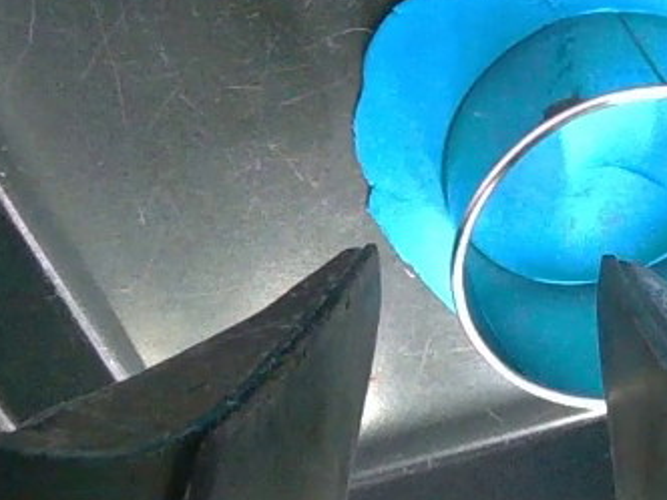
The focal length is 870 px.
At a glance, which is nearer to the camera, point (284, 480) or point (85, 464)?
point (85, 464)

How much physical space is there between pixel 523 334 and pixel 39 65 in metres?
0.10

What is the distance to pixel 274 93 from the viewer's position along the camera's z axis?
0.557 feet

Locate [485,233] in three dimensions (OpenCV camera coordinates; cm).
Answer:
(3.2, -0.4, 18.3)

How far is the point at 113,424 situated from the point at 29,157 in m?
0.11

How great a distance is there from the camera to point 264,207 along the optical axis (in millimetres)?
186

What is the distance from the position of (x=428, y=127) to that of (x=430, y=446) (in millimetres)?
99

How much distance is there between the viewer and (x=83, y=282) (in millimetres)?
198

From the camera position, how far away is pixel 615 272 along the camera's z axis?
0.421 ft

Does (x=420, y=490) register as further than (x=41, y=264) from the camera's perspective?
Yes

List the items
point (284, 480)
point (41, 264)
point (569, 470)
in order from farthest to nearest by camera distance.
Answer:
point (569, 470) → point (41, 264) → point (284, 480)

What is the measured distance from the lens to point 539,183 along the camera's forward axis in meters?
0.18

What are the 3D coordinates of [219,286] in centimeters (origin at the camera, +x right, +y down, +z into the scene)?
(-2.4, 0.7, 19.9)

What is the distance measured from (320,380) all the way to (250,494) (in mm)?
28

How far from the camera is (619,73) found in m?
0.14

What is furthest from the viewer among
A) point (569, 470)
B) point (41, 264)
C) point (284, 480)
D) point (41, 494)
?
point (569, 470)

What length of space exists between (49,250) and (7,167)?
0.81 inches

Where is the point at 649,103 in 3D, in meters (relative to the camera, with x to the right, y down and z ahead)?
(0.063, -0.030, 0.165)

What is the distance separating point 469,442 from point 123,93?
127mm

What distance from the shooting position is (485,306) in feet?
0.55

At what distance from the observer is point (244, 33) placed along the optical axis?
162 millimetres

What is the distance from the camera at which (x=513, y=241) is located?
0.609 ft

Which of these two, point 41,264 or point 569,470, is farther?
point 569,470
